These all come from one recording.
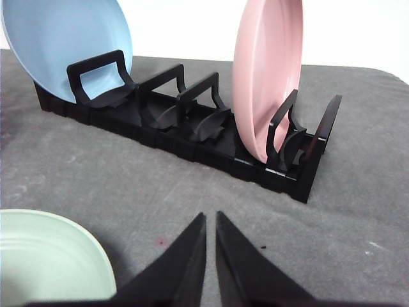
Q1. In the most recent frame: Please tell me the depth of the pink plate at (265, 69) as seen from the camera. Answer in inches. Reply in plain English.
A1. The range from the camera to the pink plate at (265, 69) is 14.0 inches.

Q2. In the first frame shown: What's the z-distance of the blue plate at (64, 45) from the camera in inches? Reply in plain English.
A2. Looking through the camera, the blue plate at (64, 45) is about 16.5 inches away.

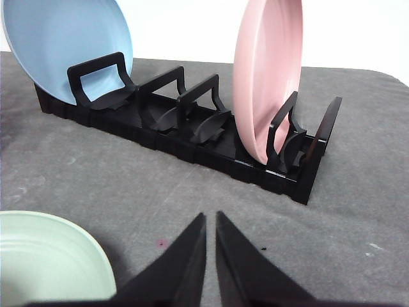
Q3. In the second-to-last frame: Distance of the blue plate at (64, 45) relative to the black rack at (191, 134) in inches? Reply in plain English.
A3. The direct distance between the black rack at (191, 134) and the blue plate at (64, 45) works out to 9.4 inches.

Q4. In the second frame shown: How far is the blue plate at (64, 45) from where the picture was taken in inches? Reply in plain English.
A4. The blue plate at (64, 45) has a depth from the camera of 16.5 inches.

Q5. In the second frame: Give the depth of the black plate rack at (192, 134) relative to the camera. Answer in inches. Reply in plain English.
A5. Judging by eye, the black plate rack at (192, 134) is 14.1 inches from the camera.

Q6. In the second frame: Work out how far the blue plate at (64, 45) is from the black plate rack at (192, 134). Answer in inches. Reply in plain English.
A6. The actual distance between the blue plate at (64, 45) and the black plate rack at (192, 134) is close to 9.3 inches.

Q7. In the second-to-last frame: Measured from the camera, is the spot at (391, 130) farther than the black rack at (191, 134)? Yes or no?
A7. Yes.

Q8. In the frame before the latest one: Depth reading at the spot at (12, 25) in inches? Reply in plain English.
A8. The spot at (12, 25) appears at a camera distance of 13.6 inches.

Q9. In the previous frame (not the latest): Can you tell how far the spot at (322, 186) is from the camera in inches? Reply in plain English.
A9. Measured from the camera, the spot at (322, 186) is 13.0 inches away.

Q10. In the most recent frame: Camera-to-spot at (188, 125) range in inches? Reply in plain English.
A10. The camera is separated from the spot at (188, 125) by 15.5 inches.

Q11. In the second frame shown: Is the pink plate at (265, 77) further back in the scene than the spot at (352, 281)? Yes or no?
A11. Yes.

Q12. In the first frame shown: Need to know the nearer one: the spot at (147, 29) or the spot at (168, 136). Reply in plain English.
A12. Between the spot at (147, 29) and the spot at (168, 136), the one closer to the camera is the spot at (168, 136).

